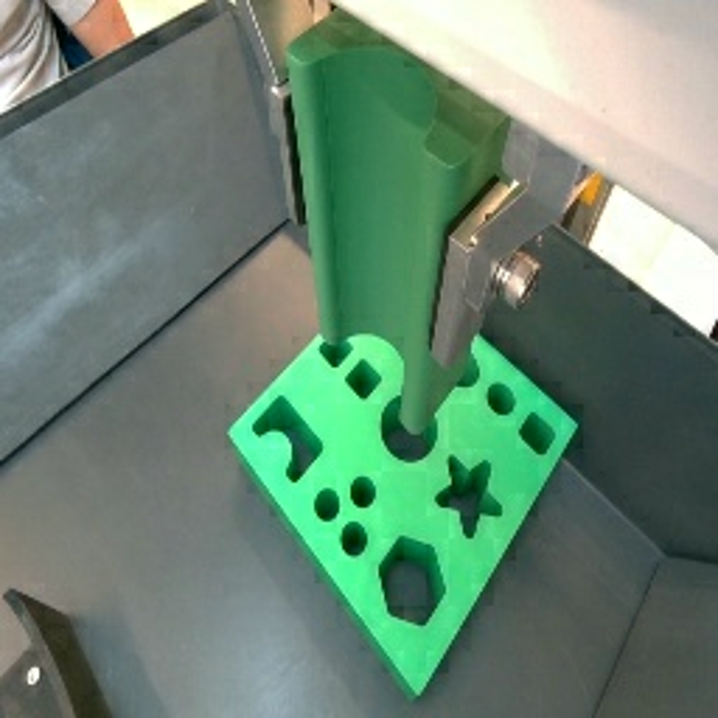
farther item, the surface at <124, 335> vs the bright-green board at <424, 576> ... surface at <124, 335>
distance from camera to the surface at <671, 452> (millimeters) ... 358
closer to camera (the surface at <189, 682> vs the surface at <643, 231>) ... surface at <189, 682>
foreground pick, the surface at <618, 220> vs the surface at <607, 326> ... surface at <607, 326>
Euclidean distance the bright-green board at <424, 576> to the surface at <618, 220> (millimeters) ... 702
